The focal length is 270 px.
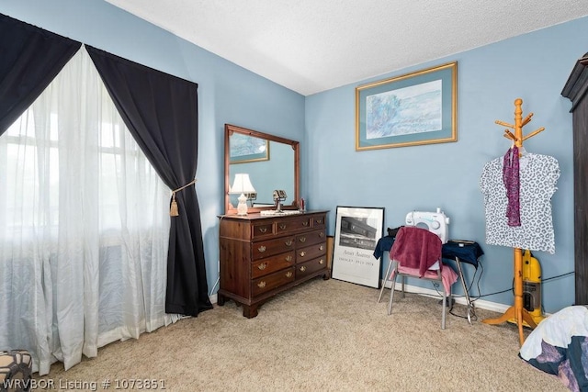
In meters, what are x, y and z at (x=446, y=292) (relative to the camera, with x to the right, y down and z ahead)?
(1.28, 0.81, 2.27)

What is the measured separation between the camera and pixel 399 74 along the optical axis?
3252 millimetres

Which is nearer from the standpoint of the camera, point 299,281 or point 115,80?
point 115,80

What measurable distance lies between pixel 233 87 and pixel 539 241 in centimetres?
321

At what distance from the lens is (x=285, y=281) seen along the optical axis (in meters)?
2.90

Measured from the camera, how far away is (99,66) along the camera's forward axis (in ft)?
6.57

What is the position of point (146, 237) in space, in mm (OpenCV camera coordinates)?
(-1252, 351, 2287)

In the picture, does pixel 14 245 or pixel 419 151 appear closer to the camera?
pixel 14 245

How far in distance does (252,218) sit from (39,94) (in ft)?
5.66

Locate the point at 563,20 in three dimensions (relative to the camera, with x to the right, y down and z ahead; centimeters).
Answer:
(235, -153, 235)

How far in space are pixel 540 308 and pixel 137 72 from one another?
13.2 ft

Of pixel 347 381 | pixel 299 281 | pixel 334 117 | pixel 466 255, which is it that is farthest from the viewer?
pixel 334 117

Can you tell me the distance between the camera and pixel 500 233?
230 centimetres

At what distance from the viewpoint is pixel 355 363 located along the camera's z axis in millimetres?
1847

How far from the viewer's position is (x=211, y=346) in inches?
80.7

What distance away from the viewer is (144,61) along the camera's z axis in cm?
232

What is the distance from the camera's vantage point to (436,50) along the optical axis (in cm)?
284

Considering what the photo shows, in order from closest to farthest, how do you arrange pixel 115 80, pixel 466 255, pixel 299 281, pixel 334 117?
pixel 115 80, pixel 466 255, pixel 299 281, pixel 334 117

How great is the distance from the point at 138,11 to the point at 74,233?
183 centimetres

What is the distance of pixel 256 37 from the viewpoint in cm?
257

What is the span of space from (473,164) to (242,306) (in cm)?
281

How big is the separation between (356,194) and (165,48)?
2685 millimetres
